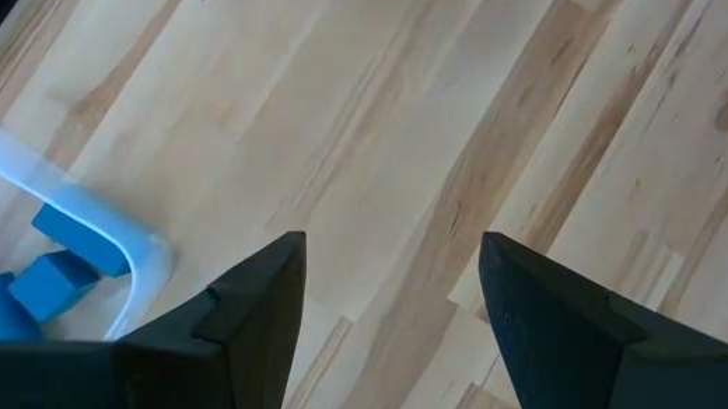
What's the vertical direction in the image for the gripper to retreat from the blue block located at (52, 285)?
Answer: up
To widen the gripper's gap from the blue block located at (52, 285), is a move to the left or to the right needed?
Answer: right
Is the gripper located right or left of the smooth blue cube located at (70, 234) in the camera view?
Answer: right
